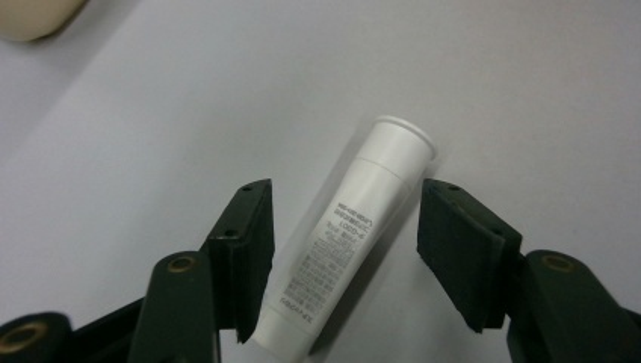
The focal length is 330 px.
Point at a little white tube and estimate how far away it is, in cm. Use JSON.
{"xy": [396, 152], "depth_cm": 11.3}
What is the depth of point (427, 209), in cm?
9.2
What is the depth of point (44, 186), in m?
0.156
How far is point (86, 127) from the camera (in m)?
0.164
